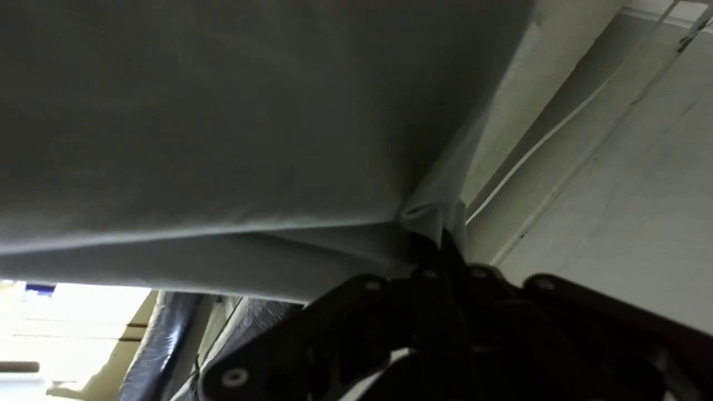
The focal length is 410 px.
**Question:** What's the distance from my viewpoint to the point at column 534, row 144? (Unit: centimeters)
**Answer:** 123.3 cm, roughly.

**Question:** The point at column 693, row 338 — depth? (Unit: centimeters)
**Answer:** 9.7 cm from the camera.

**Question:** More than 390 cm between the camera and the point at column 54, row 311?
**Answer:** no

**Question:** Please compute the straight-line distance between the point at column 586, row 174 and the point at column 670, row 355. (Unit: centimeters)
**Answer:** Around 112.5 cm.

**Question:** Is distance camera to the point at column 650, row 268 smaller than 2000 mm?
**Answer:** yes

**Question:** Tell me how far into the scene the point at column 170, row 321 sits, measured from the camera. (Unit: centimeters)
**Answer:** The depth is 175.8 cm.

